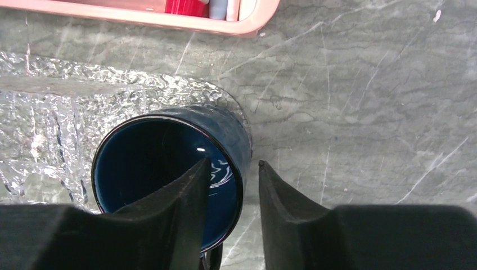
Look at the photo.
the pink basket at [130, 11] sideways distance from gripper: Left by 2.0 in
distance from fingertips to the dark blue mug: 3.2 in
